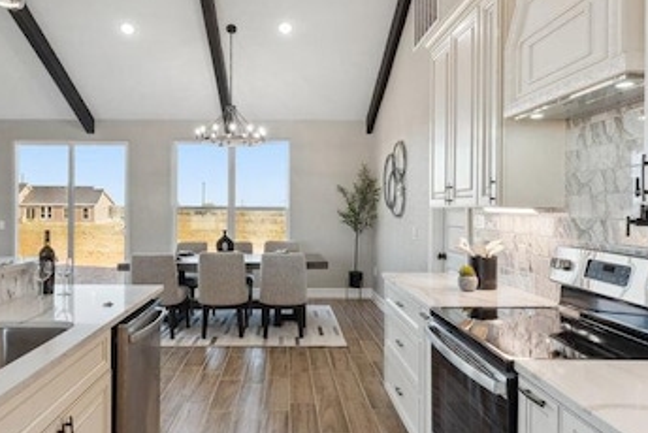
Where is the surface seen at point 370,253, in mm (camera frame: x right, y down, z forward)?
(662, 561, 7836)

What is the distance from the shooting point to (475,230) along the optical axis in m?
3.61

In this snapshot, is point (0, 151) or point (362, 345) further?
point (0, 151)

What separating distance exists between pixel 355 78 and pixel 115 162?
3.92m

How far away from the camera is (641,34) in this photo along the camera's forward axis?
4.95ft

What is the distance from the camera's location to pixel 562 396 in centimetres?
132

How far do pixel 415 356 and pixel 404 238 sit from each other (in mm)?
3290

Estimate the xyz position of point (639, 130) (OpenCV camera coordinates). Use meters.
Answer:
(1.17, -0.33, 2.01)

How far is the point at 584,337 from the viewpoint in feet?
6.34

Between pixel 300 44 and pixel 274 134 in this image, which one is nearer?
pixel 300 44

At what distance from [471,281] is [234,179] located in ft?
18.3

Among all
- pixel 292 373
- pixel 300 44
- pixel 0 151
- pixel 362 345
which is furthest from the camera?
pixel 0 151

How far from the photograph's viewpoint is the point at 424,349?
2.50m

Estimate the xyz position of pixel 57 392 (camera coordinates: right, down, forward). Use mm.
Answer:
(-871, 572, 1556)

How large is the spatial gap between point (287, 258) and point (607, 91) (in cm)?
379

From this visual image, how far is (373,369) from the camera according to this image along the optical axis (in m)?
4.28

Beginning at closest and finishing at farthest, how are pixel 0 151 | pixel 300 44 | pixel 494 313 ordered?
pixel 494 313 → pixel 300 44 → pixel 0 151

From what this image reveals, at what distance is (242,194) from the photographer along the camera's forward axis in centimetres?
782

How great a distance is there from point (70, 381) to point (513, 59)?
215 centimetres

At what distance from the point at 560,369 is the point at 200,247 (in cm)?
593

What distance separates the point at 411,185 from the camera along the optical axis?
5659 millimetres

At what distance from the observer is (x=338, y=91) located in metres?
7.18

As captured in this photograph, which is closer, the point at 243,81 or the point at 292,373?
the point at 292,373
